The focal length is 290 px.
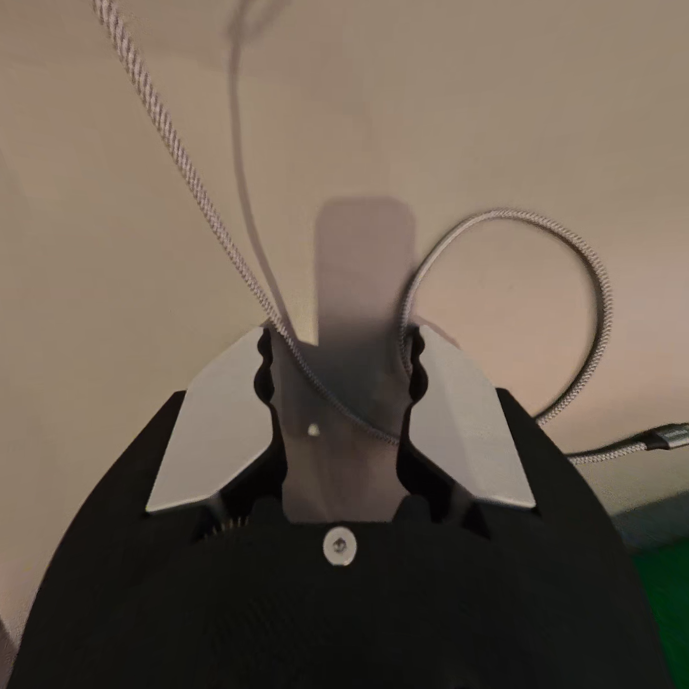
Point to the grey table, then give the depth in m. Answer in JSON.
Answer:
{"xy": [522, 112], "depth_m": 0.135}

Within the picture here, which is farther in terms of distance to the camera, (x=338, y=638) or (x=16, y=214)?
(x=16, y=214)

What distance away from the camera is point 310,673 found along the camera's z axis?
0.124 ft

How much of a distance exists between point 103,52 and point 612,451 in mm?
313

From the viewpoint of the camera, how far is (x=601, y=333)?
145 millimetres

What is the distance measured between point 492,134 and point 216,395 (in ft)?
0.54

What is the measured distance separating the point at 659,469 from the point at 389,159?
21.2 centimetres

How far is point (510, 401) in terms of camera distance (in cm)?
8.6

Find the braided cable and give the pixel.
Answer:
(209, 209)

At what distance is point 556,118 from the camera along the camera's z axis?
135 millimetres

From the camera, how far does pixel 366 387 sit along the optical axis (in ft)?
0.49

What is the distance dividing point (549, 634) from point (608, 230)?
0.559ft

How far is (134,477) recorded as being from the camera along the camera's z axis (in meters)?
0.07

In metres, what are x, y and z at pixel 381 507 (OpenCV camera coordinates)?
(0.020, 0.088, 0.156)

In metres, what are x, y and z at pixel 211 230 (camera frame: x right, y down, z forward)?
(-0.065, -0.056, 0.141)

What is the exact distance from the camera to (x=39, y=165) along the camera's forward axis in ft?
0.45

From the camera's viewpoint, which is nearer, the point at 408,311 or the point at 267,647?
the point at 267,647

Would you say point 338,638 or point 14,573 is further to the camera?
point 14,573

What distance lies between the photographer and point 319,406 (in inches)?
5.92
